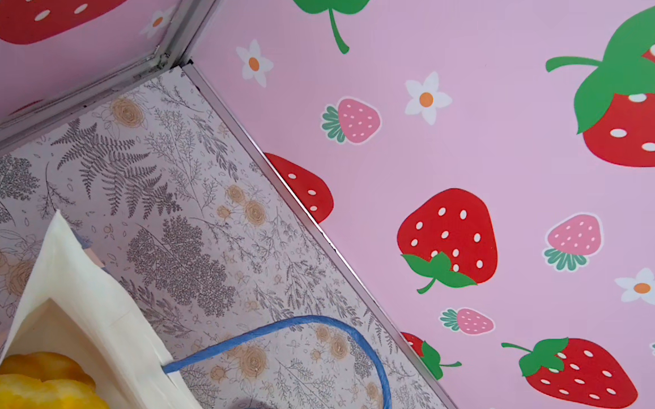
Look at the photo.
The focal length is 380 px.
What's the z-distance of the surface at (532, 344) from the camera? About 61.2 centimeters
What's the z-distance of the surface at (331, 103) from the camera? About 57.5 centimeters
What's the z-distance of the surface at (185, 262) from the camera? About 51.0 centimeters
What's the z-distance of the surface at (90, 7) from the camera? About 43.5 centimeters
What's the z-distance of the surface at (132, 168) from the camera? About 51.2 centimeters
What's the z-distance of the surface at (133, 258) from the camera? About 47.1 centimeters
